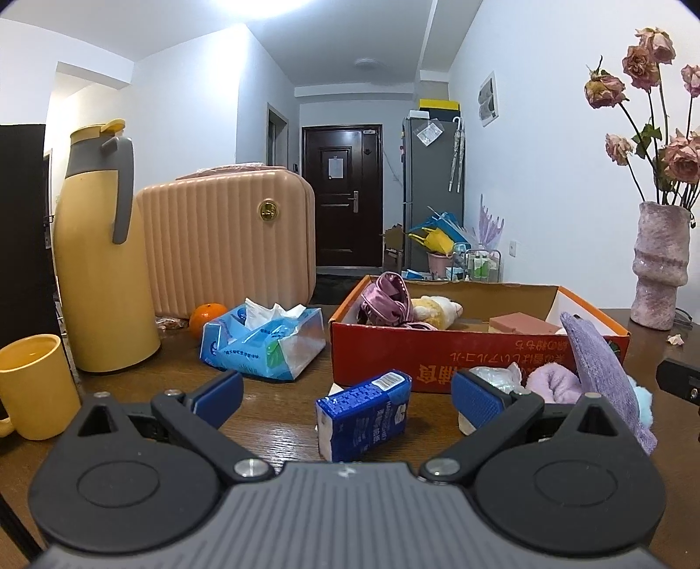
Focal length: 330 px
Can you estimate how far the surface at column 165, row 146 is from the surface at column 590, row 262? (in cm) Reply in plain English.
A string stretched from the surface at column 590, row 262 to the surface at column 165, row 146 would measure 319 centimetres.

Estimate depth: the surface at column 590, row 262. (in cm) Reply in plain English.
The depth of the surface at column 590, row 262 is 96 centimetres.

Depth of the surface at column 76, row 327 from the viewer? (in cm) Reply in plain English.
Along the camera's viewing axis, the surface at column 76, row 327 is 30 centimetres out.

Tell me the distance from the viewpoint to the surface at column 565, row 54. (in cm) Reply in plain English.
The z-distance from the camera to the surface at column 565, row 54 is 84 centimetres.

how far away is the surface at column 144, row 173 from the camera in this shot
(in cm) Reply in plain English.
Looking through the camera, the surface at column 144, row 173 is about 251 centimetres away.

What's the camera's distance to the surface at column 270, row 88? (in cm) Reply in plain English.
From the lens, the surface at column 270, row 88 is about 304 centimetres away.

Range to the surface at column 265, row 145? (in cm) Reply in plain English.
The surface at column 265, row 145 lies at roughly 315 centimetres from the camera.

